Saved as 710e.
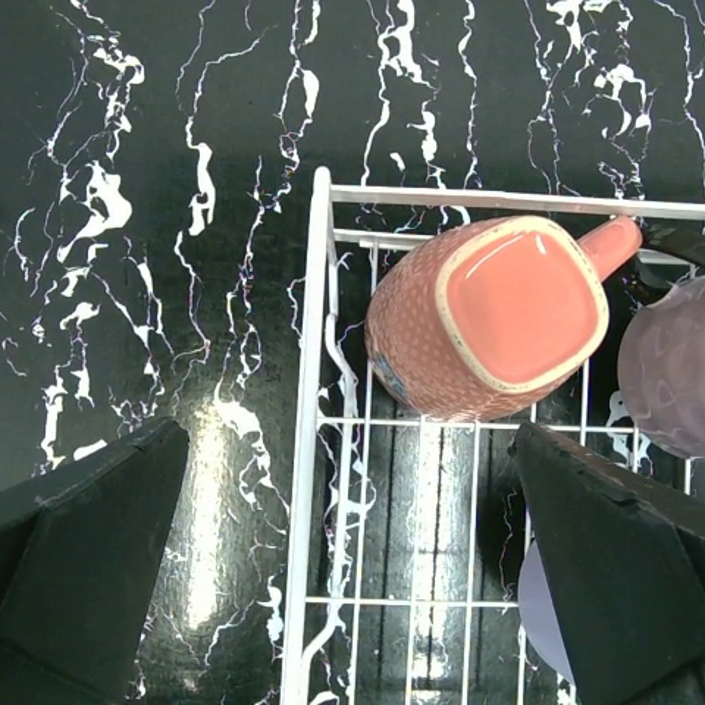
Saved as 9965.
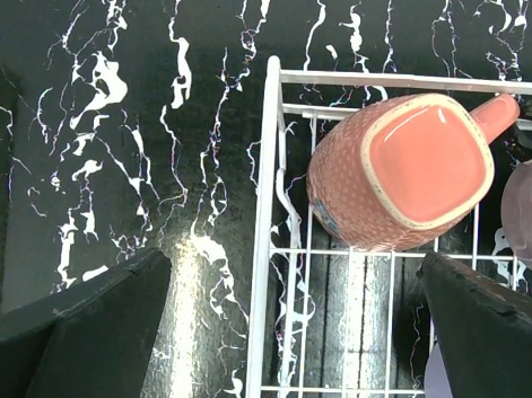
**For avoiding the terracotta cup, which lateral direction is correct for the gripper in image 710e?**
left

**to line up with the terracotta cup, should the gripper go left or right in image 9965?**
right

